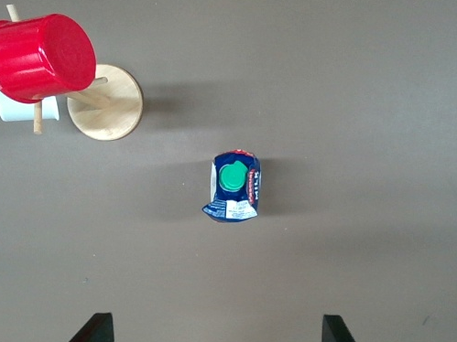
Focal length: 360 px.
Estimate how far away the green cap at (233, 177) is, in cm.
43.7
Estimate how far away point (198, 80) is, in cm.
59.2
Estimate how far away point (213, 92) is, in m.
0.594
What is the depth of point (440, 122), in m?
0.596
